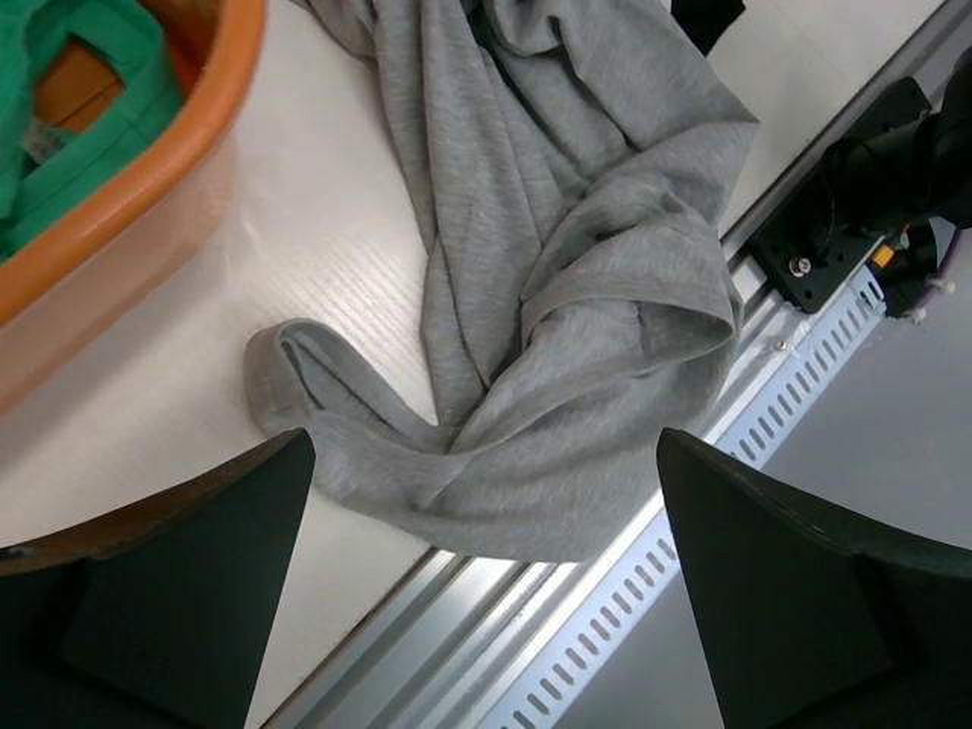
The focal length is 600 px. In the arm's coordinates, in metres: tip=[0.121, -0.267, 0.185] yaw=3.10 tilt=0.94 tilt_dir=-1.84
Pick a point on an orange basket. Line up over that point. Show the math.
Orange basket: at (88, 242)
Spot straight below the gripper: (389, 413)
Error right in the image ≈ -0.091 m
Error up in the image ≈ 0.047 m
Image right, in the arm's axes = (cos(yaw), sin(yaw)) = (cos(3.10), sin(3.10)) = (-0.999, 0.042)
Image up, in the arm's axes = (-sin(yaw), cos(yaw)) = (-0.042, -0.999)
Move = error right · image right + error up · image up = -0.091 · (-0.999, 0.042) + 0.047 · (-0.042, -0.999) = (0.089, -0.051) m
Goal = tip + move = (0.121, -0.267) + (0.089, -0.051) = (0.210, -0.318) m
Distance to move = √(0.089² + (-0.051)²) = 0.103 m
Lined up already (within 0.02 m)? 0.103 ≥ 0.02, so no
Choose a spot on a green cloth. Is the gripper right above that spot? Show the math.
Green cloth: at (119, 31)
Spot straight below the gripper: (389, 413)
Error right in the image ≈ -0.119 m
Error up in the image ≈ 0.163 m
Image right, in the arm's axes = (cos(yaw), sin(yaw)) = (cos(3.10), sin(3.10)) = (-0.999, 0.042)
Image up, in the arm's axes = (-sin(yaw), cos(yaw)) = (-0.042, -0.999)
Move = error right · image right + error up · image up = -0.119 · (-0.999, 0.042) + 0.163 · (-0.042, -0.999) = (0.112, -0.168) m
Goal = tip + move = (0.121, -0.267) + (0.112, -0.168) = (0.233, -0.435) m
Distance to move = √(0.112² + (-0.168)²) = 0.202 m
Lined up (within 0.02 m)? 0.202 ≥ 0.02, so no
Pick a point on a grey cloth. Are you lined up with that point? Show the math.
Grey cloth: at (571, 143)
Spot straight below the gripper: (389, 413)
Error right in the image ≈ 0.107 m
Error up in the image ≈ 0.158 m
Image right, in the arm's axes = (cos(yaw), sin(yaw)) = (cos(3.10), sin(3.10)) = (-0.999, 0.042)
Image up, in the arm's axes = (-sin(yaw), cos(yaw)) = (-0.042, -0.999)
Move = error right · image right + error up · image up = 0.107 · (-0.999, 0.042) + 0.158 · (-0.042, -0.999) = (-0.114, -0.153) m
Goal = tip + move = (0.121, -0.267) + (-0.114, -0.153) = (0.007, -0.420) m
Distance to move = √((-0.114)² + (-0.153)²) = 0.191 m
Lined up (within 0.02 m)? 0.191 ≥ 0.02, so no
